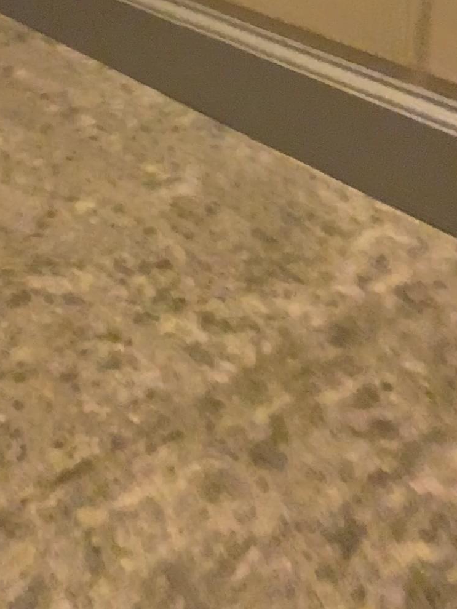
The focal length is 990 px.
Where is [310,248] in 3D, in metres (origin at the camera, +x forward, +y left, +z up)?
(2.31, -0.19, 0.13)

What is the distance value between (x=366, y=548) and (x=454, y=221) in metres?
0.96

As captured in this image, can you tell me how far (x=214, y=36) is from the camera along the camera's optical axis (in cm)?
273

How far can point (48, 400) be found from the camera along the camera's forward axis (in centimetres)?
191

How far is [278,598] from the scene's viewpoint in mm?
1544

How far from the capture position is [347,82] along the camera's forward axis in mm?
2419

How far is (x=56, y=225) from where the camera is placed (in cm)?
239

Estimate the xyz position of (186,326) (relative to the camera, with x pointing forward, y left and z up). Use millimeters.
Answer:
(2078, 88, -46)

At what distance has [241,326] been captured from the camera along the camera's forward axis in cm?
208

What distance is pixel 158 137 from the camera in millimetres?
2760

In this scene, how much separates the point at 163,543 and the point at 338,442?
0.38 metres

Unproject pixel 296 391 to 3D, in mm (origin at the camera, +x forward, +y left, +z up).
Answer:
(1917, -130, -164)

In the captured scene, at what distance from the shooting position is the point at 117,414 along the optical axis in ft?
6.15

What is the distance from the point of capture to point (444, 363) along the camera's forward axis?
6.47ft
